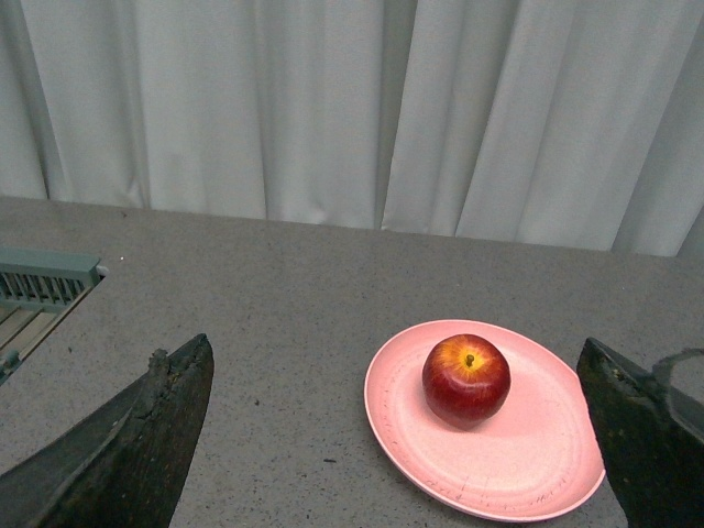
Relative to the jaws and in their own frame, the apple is 9 centimeters right, 21 centimeters down and 21 centimeters forward.
